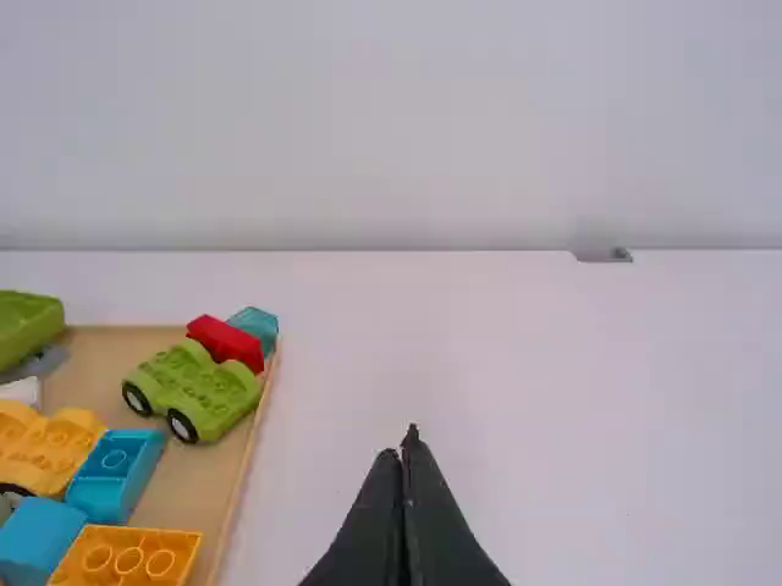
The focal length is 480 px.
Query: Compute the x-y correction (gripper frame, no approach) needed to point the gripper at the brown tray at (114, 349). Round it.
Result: 0.25 m left, 0.15 m down
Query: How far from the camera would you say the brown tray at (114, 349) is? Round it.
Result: 0.41 m
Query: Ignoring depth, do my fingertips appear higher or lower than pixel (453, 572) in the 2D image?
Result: higher
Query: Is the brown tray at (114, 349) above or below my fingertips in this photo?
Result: above
